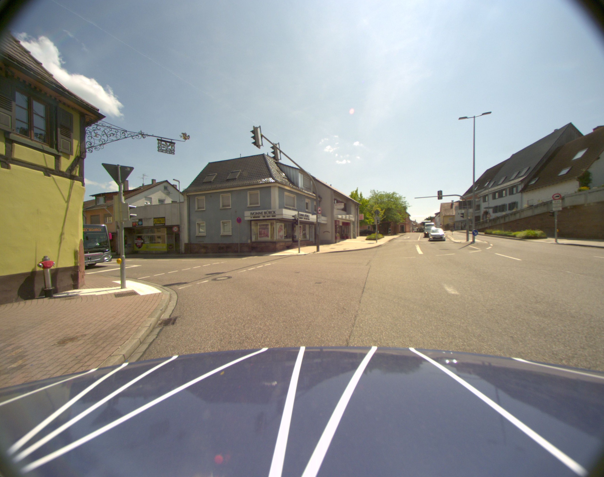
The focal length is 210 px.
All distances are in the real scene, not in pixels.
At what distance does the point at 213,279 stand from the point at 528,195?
1929 inches

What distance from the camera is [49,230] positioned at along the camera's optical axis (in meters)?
6.53

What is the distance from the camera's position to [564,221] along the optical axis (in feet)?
75.6

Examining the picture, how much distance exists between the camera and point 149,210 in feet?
84.1

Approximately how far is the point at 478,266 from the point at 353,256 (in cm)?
699

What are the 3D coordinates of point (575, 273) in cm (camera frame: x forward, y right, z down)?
(729, 936, 113)

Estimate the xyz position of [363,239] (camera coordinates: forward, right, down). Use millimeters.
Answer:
(32914, 9361, -239)

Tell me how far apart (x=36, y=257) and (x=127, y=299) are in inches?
106

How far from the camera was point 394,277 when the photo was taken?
306 inches

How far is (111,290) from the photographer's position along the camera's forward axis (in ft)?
25.1

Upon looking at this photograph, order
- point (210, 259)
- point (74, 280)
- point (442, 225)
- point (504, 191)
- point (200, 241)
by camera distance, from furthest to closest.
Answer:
point (442, 225) → point (504, 191) → point (200, 241) → point (210, 259) → point (74, 280)

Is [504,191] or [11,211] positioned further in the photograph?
[504,191]

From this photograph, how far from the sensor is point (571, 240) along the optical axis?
2096cm

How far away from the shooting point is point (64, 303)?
6.12m

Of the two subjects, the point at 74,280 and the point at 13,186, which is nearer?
the point at 13,186

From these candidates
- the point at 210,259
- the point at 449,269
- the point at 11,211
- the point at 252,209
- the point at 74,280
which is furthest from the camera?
the point at 252,209

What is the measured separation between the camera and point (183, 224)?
2339 cm

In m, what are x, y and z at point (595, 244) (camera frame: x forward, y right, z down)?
(16.63, 22.88, 0.30)

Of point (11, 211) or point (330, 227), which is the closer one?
point (11, 211)

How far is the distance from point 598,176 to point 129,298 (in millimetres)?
46579

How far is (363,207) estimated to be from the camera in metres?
43.8

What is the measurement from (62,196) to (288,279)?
26.1 ft

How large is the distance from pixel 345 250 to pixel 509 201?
4073 centimetres
